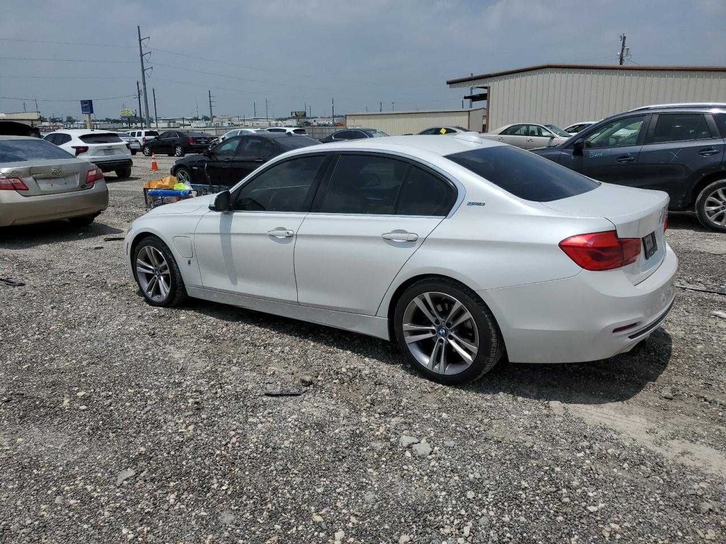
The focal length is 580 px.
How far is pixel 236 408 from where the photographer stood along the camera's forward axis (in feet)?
12.1

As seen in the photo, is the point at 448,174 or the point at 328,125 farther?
the point at 328,125

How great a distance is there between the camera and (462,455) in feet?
10.2

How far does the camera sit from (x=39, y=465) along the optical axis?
3.17 meters

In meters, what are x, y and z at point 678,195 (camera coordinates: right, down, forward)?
(4.56, -1.11, 8.40)

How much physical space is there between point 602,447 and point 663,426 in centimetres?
46

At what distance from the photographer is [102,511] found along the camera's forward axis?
279 cm

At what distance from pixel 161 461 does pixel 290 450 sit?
2.28 ft

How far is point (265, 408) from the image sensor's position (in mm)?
3672

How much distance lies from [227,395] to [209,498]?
1.05 metres

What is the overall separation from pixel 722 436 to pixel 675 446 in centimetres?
31

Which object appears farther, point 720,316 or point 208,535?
point 720,316

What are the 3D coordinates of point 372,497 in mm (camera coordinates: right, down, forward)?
(45, 1092, 2814)

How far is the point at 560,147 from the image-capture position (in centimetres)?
973

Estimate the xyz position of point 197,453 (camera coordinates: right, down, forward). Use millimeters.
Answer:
(-920, 1005, 3223)

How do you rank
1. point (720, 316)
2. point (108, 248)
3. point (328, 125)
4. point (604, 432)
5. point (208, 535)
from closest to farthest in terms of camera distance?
point (208, 535), point (604, 432), point (720, 316), point (108, 248), point (328, 125)

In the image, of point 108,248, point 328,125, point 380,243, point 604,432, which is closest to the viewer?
point 604,432

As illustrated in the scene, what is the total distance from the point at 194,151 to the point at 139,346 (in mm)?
28770

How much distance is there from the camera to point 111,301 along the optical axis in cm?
591

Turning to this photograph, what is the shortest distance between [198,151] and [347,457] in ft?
101

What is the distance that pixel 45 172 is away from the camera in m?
8.44

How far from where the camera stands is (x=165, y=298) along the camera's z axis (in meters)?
5.49

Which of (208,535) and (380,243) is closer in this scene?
(208,535)
